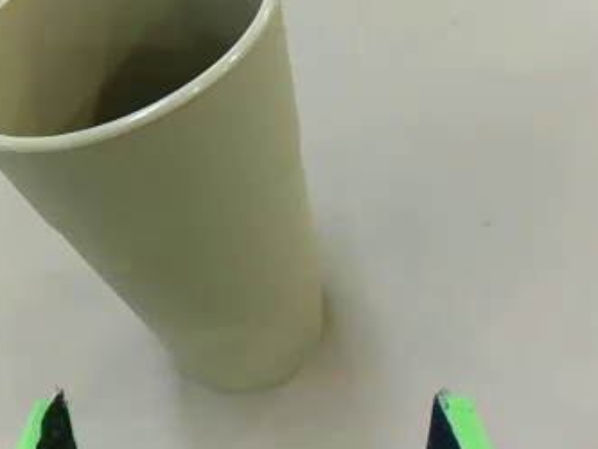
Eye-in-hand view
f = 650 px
For this photo, is the point at (428, 128) or the point at (198, 304) closer to the camera?
[A] the point at (198, 304)
[B] the point at (428, 128)
=> A
What distance separates the point at (516, 370) from the camera?
[A] 1 inch
[B] 10 inches
[C] 5 inches
[D] 2 inches
=> B
Can you tell how far the point at (510, 228) is from the camera?
[A] 11 inches
[B] 16 inches
=> A
If I'm looking through this camera, how far away is the point at (385, 81)?
[A] 25 inches
[B] 14 inches
=> B
Compare the depth of the point at (545, 13) and the point at (33, 144); which is closer to the camera?
[A] the point at (545, 13)
[B] the point at (33, 144)
=> B
